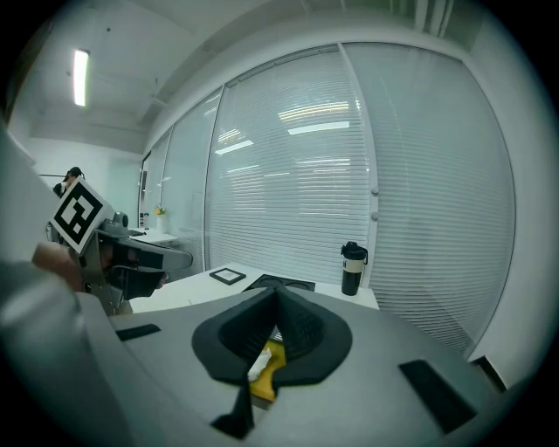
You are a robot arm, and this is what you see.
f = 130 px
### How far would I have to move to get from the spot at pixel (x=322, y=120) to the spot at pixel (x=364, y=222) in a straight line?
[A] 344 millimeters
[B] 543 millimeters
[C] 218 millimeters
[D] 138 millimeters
[B] 543 millimeters

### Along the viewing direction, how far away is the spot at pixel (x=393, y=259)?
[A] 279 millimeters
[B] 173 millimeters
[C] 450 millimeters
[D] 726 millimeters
[C] 450 millimeters

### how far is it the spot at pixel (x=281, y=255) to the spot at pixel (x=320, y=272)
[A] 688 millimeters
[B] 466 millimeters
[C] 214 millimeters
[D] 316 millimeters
[C] 214 millimeters

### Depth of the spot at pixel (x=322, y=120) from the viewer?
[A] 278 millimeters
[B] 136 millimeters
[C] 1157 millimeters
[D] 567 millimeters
[D] 567 millimeters

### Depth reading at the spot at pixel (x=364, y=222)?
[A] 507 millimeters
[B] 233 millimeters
[A] 507 millimeters

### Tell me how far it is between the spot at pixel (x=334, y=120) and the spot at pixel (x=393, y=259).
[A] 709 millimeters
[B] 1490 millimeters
[A] 709 millimeters

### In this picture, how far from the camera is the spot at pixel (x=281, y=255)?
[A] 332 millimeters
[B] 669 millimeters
[B] 669 millimeters

